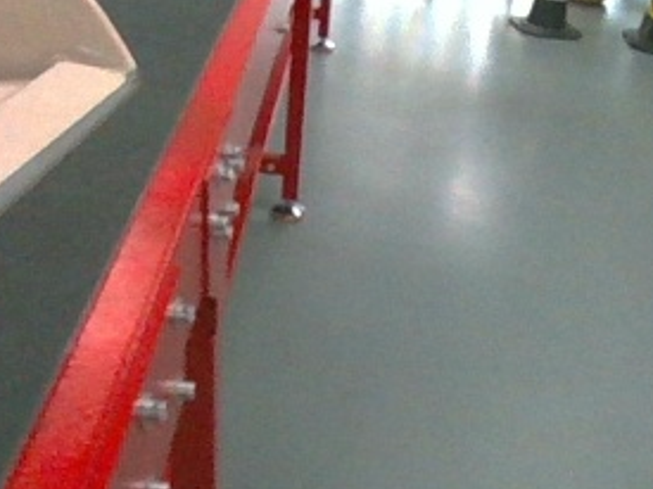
The surface at x=214, y=172 and the surface at x=34, y=475: which one is nearer to the camera?
A. the surface at x=34, y=475
B. the surface at x=214, y=172
A.

Depth reading at the surface at x=39, y=314?
A. 0.278 m
B. 0.145 m
C. 0.532 m
C.

Straight-line distance, the surface at x=186, y=181 to the surface at x=39, y=314?
A. 0.411 m
B. 0.188 m
C. 0.039 m
D. 0.086 m
B.

farther from camera: the surface at x=186, y=181 or the surface at x=264, y=77?
A. the surface at x=264, y=77
B. the surface at x=186, y=181
A.

What's the range from the camera to the surface at x=13, y=274?
A. 0.566 m
B. 0.391 m
C. 0.186 m
D. 0.270 m
A.

Say the depth of the surface at x=233, y=169.
A. 1.606 m
B. 0.751 m
B.

